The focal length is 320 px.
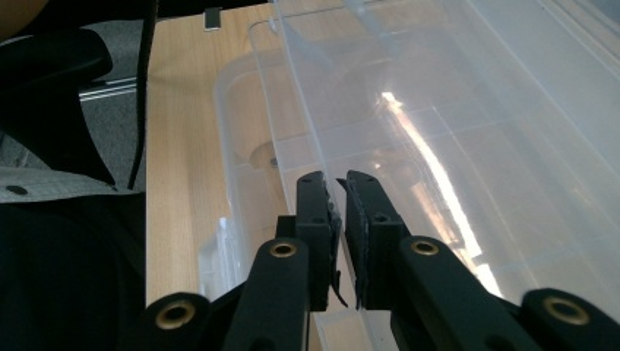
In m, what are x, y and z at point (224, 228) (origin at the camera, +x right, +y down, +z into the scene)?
(-0.048, 0.030, 0.179)

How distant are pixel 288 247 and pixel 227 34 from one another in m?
0.426

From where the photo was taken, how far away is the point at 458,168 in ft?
0.801

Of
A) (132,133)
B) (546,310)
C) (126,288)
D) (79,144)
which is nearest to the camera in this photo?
(546,310)

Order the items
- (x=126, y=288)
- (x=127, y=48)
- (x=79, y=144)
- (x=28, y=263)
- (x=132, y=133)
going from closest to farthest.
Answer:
(x=28, y=263)
(x=126, y=288)
(x=79, y=144)
(x=132, y=133)
(x=127, y=48)

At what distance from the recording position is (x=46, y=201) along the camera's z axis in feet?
0.974

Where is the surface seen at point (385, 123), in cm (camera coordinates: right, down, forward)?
(6.1, -4.1, 25.3)

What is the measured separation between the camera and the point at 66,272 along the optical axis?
0.788ft

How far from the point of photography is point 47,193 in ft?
0.985

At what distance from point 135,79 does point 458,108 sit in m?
1.381

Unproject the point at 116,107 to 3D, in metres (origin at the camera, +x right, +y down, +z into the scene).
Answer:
(-0.751, -0.265, 1.230)

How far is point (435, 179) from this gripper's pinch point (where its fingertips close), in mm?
161

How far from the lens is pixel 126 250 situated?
0.298 meters

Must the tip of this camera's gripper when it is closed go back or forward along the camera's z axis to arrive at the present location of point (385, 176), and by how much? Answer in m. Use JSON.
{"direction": "forward", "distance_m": 0.138}

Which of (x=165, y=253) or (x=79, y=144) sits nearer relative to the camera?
(x=165, y=253)

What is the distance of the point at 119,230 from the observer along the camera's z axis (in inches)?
12.30

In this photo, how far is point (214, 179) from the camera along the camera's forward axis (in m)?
0.313

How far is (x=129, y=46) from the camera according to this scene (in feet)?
4.674

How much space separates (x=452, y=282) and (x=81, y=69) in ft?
1.415

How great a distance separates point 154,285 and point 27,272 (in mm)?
83

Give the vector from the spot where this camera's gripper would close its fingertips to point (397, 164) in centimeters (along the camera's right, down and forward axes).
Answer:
(6.0, -1.5, 13.8)

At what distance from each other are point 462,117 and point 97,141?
1.268 m

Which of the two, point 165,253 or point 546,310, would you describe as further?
point 165,253

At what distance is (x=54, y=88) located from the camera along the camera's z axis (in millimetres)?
347

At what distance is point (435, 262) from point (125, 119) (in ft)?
4.484

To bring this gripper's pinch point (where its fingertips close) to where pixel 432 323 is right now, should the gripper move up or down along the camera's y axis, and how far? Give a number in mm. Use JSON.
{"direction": "down", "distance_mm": 19}

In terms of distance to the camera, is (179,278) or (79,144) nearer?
(179,278)
